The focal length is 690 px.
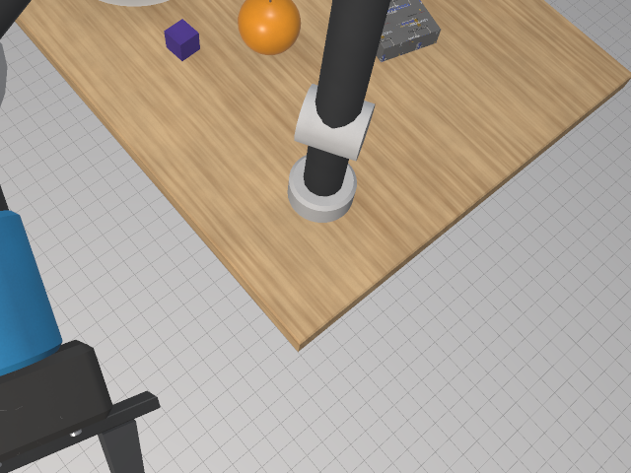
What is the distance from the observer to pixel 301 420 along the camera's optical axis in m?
1.251

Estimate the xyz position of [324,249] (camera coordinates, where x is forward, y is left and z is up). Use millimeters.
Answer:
(735, -10, -14)

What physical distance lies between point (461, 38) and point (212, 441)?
0.796 meters

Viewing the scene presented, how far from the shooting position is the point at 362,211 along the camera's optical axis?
75.9 cm

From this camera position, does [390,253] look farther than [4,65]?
Yes

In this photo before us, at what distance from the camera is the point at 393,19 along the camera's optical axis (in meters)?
0.848

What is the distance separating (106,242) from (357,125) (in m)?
0.887

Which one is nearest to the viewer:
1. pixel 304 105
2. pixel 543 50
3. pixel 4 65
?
pixel 4 65

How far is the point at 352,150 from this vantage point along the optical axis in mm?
620

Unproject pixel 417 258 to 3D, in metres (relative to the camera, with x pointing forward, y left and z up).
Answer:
(1.412, -0.209, -0.046)

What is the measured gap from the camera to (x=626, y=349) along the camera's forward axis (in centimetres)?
136.9

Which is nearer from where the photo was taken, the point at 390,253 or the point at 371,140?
the point at 390,253

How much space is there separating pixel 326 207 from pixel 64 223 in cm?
83.3

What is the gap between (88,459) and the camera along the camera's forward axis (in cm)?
118.9

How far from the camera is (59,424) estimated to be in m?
0.299

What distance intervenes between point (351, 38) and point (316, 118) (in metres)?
0.106

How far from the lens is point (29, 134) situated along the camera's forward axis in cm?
145.4

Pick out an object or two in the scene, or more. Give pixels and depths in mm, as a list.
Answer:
- box [406, 30]: 842 mm
- block [181, 39]: 802 mm
